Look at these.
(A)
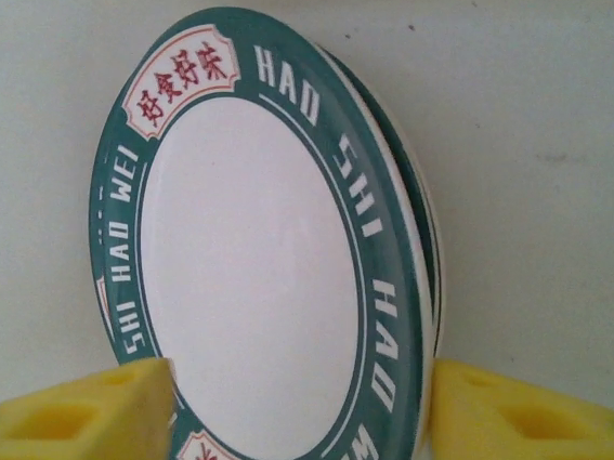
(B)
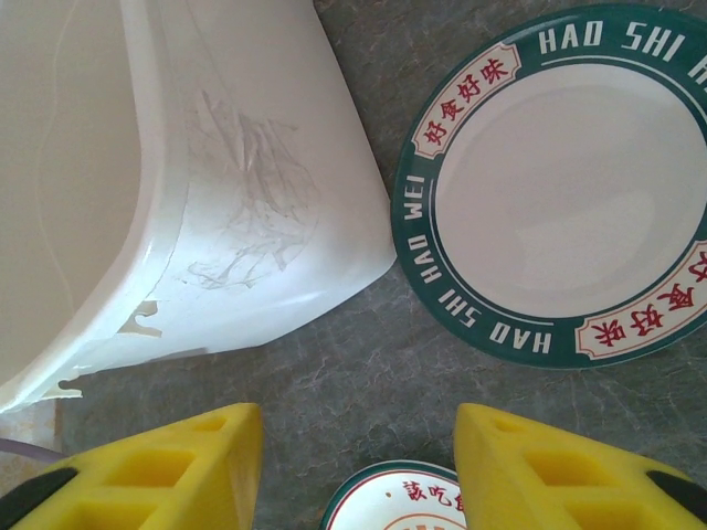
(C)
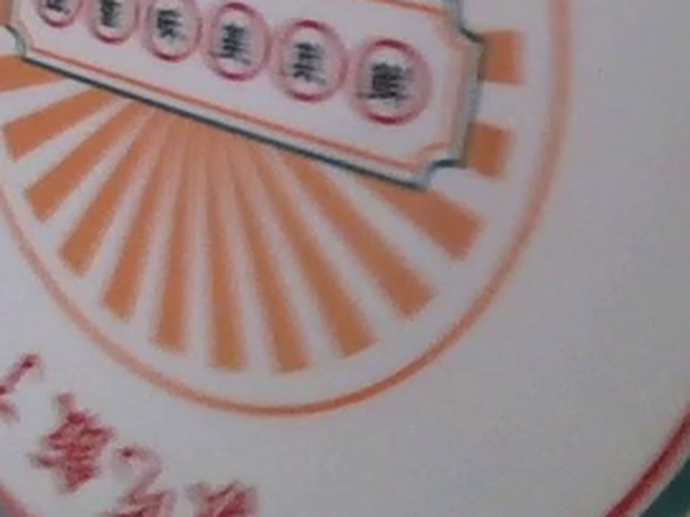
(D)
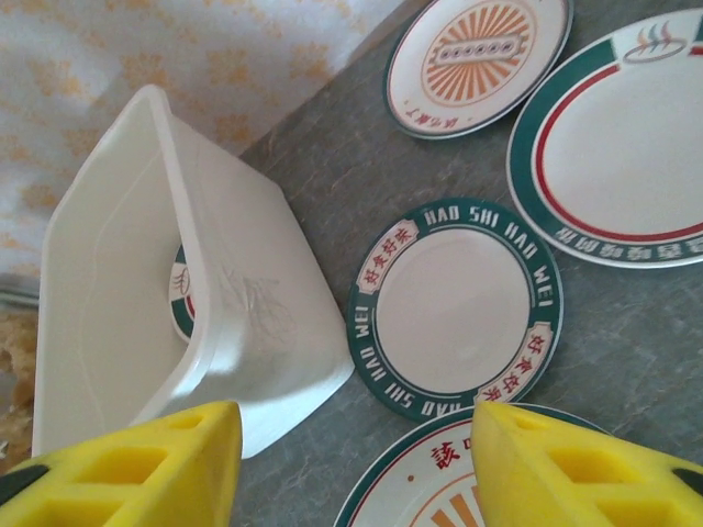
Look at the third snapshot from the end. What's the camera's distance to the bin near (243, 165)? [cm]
17.8

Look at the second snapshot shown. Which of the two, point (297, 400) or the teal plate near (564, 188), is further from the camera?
point (297, 400)

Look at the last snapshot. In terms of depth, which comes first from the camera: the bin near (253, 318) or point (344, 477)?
bin near (253, 318)

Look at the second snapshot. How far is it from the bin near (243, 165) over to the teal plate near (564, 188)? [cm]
15.9

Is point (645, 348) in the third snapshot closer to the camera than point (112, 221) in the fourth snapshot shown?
Yep.

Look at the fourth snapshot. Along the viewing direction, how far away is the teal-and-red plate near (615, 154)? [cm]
29.8

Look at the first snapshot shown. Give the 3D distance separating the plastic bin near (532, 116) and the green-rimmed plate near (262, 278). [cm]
9.1

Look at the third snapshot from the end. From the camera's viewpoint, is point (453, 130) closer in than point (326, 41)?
Yep.

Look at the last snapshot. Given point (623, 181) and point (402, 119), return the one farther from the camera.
point (402, 119)

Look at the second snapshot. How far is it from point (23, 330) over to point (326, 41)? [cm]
29.1

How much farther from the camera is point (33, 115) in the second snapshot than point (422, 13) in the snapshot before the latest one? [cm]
21.5

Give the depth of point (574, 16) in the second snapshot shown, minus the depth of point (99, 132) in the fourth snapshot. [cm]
-33.3

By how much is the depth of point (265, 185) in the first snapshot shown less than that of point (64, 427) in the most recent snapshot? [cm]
21.7

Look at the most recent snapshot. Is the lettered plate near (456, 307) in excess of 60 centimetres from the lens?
Nope.

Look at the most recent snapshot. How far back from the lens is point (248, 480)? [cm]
42.8

